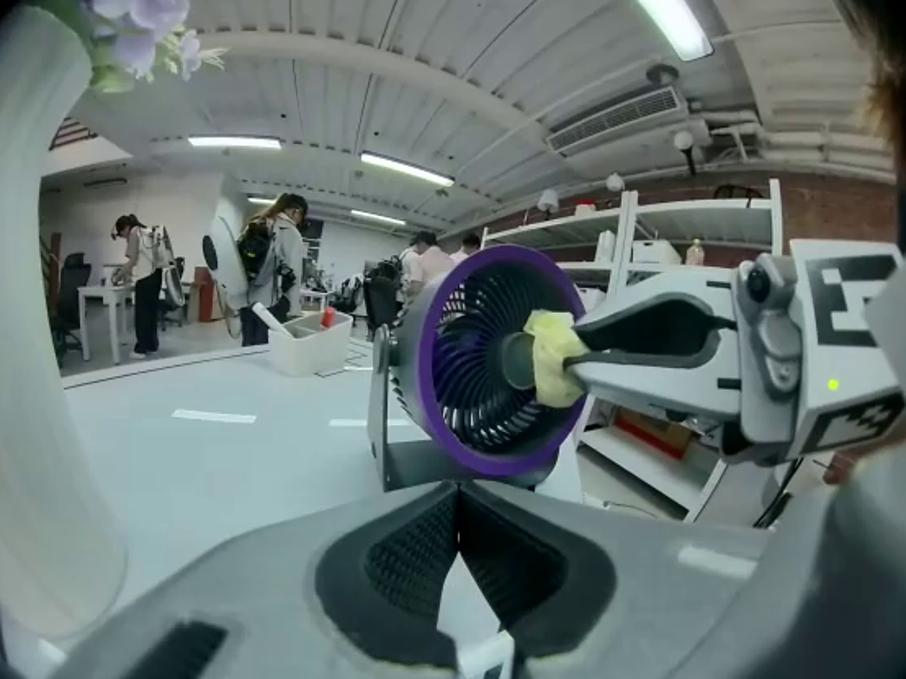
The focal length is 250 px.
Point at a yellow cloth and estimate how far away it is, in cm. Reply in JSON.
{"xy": [556, 341], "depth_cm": 15.3}
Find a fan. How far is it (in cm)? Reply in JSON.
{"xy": [461, 359], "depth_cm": 16.5}
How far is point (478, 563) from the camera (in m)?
0.085
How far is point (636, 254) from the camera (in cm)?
139.5
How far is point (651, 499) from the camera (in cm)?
124.1
